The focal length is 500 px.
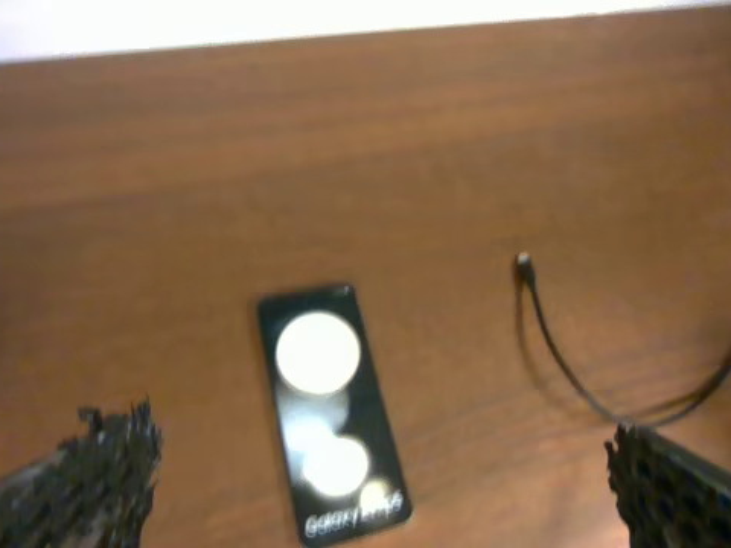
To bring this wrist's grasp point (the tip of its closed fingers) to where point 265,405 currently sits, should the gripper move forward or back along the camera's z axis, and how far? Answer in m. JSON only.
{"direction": "forward", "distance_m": 0.232}

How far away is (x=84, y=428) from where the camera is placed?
1.018ft

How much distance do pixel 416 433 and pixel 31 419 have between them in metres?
0.239

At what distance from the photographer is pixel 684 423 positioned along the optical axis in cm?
35.2

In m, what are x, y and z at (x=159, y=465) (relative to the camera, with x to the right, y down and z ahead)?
(-0.125, 0.116, 0.306)

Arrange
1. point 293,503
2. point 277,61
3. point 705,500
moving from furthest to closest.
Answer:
point 277,61, point 293,503, point 705,500

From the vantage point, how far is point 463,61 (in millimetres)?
491

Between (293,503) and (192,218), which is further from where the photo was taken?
(192,218)

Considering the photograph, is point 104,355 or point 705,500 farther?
point 104,355

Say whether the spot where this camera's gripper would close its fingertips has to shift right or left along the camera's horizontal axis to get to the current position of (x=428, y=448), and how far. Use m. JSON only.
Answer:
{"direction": "right", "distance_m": 0.038}

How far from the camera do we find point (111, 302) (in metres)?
0.346

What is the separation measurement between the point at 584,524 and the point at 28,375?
0.369m

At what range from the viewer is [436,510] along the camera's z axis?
310 millimetres

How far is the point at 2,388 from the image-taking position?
0.315m

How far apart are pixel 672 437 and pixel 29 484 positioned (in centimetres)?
39.8

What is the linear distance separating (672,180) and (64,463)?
1.717ft

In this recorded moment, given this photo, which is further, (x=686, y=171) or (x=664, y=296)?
(x=686, y=171)

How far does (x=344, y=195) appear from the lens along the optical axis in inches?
15.94

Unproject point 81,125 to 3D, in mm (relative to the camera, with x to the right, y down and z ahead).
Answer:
(-227, -119, 407)

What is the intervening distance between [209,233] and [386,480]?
216 millimetres

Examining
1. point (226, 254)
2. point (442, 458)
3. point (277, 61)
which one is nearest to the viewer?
point (442, 458)

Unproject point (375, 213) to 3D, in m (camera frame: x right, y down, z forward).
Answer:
(0.009, -0.049, 0.401)

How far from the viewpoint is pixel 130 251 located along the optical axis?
364mm

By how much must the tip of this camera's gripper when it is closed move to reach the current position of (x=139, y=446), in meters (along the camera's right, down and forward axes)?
(-0.046, -0.002, -0.003)

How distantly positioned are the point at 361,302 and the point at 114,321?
0.168 metres

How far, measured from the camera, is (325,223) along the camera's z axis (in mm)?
392

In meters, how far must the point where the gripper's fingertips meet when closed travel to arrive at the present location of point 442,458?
0.250
